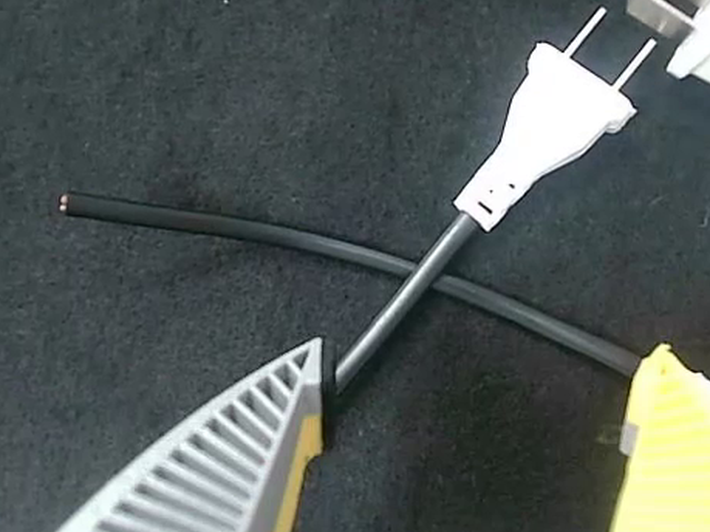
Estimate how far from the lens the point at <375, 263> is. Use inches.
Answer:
6.0 inches.
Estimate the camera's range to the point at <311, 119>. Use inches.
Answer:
6.3 inches.
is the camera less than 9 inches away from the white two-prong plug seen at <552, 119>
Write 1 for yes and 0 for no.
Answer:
1
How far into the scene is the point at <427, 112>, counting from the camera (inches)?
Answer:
6.2 inches.
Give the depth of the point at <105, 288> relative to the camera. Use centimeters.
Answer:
16.4 centimeters.
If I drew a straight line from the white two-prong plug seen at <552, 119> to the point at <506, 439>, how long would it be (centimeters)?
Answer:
6.6 centimeters.
